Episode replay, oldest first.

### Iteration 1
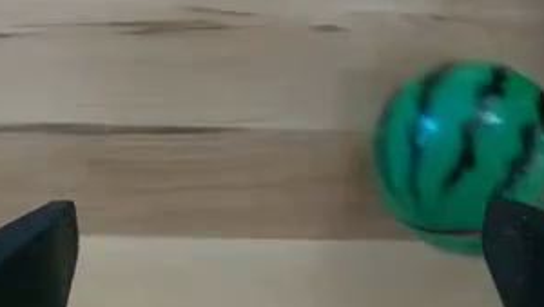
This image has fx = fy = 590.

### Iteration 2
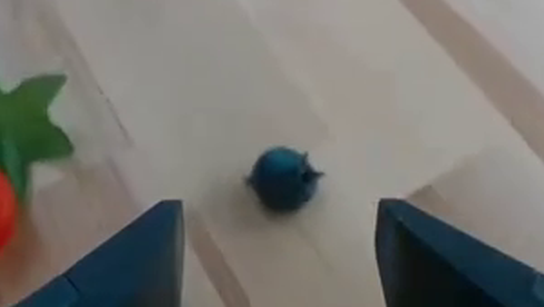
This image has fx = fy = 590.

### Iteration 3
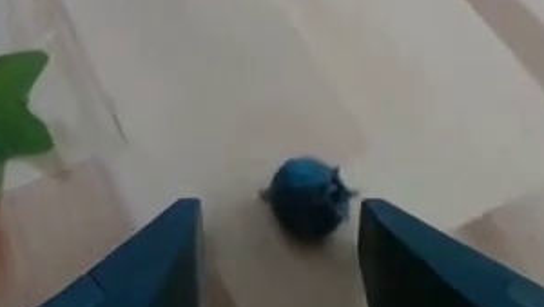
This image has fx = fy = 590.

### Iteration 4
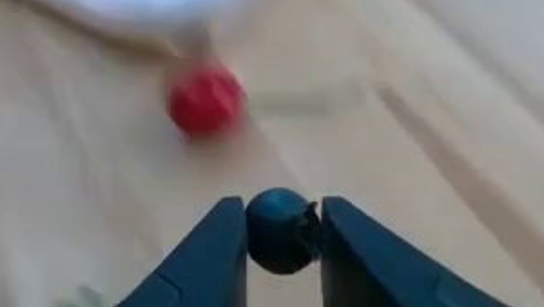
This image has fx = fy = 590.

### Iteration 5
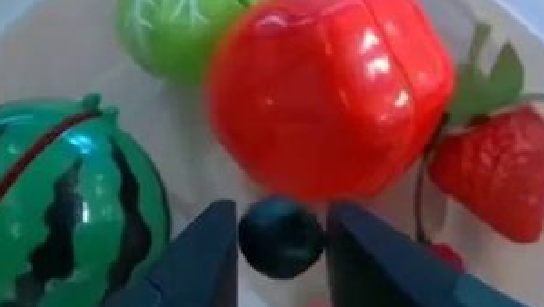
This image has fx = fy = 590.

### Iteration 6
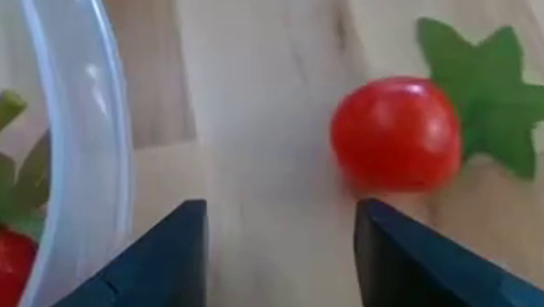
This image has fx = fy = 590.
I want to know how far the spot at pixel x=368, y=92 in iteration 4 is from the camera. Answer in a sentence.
The distance between the lens and the spot at pixel x=368, y=92 in iteration 4 is 21.2 centimetres.

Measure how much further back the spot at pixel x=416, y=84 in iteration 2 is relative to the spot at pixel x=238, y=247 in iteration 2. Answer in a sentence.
The extra depth of the spot at pixel x=416, y=84 in iteration 2 over the spot at pixel x=238, y=247 in iteration 2 is 2.7 centimetres.

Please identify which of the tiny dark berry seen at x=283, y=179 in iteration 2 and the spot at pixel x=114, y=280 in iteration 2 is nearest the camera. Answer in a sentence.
Measured from the camera, the closer of the tiny dark berry seen at x=283, y=179 in iteration 2 and the spot at pixel x=114, y=280 in iteration 2 is the spot at pixel x=114, y=280 in iteration 2.

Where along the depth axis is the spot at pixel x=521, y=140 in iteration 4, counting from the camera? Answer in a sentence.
The distance from the camera to the spot at pixel x=521, y=140 in iteration 4 comes out to 20.2 centimetres.

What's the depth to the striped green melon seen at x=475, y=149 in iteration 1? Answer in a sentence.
The distance from the camera to the striped green melon seen at x=475, y=149 in iteration 1 comes out to 17.5 centimetres.

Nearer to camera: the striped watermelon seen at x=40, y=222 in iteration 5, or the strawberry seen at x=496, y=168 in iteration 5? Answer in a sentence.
When the striped watermelon seen at x=40, y=222 in iteration 5 and the strawberry seen at x=496, y=168 in iteration 5 are compared by distance to the camera, the closer is the striped watermelon.

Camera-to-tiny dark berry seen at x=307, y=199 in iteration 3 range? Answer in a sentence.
The scene depth at the tiny dark berry seen at x=307, y=199 in iteration 3 is 11.2 centimetres.

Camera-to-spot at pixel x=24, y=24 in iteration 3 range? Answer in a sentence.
From where the picture was taken, the spot at pixel x=24, y=24 in iteration 3 is about 12.5 centimetres away.

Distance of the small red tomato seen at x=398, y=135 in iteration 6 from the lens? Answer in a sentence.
The distance from the camera to the small red tomato seen at x=398, y=135 in iteration 6 comes out to 11.6 centimetres.

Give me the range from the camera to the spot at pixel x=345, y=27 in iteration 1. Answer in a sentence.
From where the picture was taken, the spot at pixel x=345, y=27 in iteration 1 is about 21.5 centimetres away.

